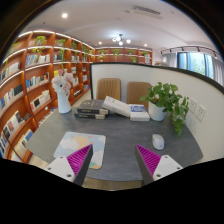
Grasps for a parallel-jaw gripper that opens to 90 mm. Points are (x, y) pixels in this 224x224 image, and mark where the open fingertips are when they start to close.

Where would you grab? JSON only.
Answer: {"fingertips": [[150, 141], [164, 143]]}

